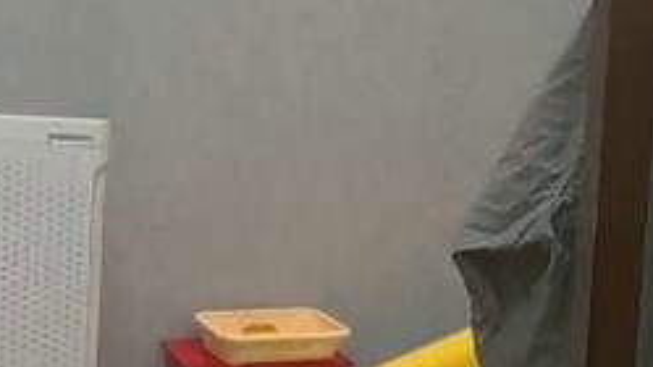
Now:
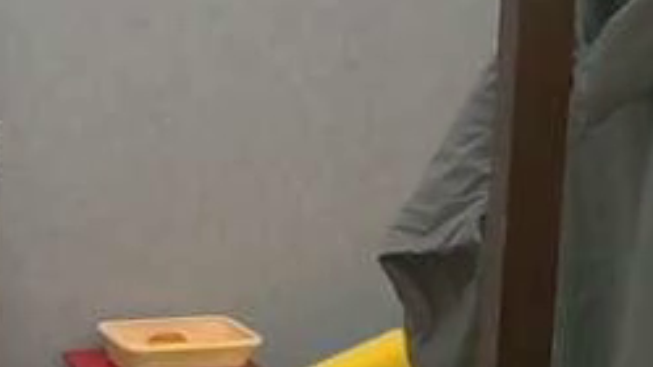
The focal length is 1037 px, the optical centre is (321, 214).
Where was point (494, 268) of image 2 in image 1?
[583, 262]
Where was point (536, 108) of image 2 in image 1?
[626, 107]
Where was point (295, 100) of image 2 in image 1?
[383, 101]
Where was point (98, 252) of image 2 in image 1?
[196, 246]
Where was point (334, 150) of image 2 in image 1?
[421, 150]
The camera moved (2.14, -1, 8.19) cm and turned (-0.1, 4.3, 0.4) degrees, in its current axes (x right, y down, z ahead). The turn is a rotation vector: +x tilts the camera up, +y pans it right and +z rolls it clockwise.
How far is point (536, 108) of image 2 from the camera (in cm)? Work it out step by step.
Same point in image 1: (626, 107)
Lens distortion: small
With the camera's turn undone = (626, 107) rotated by (0.1, -4.3, -0.4) degrees = (542, 105)
Parallax in x = 542 - 536 = 6 px, too small to triangulate
Estimated depth: about 57.1 cm
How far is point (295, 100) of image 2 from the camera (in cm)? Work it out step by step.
Same point in image 1: (383, 101)
Lens distortion: small
With the camera's turn undone = (383, 101) rotated by (0.1, -4.3, -0.4) degrees = (304, 99)
Parallax in x = 304 - 295 = 9 px, too small to triangulate
Estimated depth: about 225.9 cm
